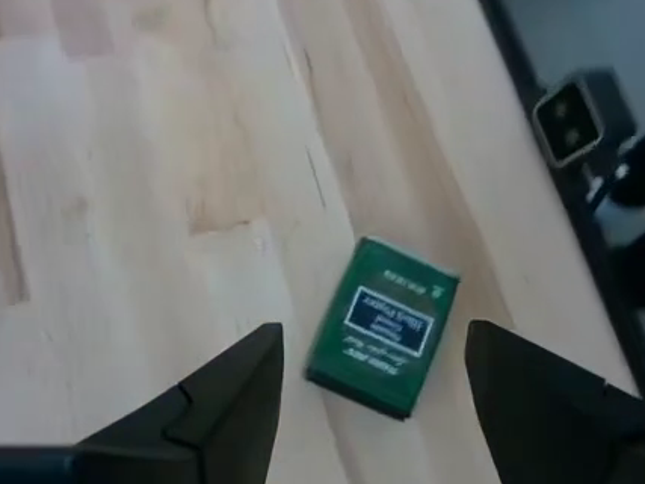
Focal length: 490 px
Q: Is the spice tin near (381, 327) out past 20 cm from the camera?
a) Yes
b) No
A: a
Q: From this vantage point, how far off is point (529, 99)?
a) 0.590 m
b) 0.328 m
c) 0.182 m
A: b
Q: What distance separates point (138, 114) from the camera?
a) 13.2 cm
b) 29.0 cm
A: b
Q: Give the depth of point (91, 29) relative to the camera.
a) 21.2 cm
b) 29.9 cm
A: b
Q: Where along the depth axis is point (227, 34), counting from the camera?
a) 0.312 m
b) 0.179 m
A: a
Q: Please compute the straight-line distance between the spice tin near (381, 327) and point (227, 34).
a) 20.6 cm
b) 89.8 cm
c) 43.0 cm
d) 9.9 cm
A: a
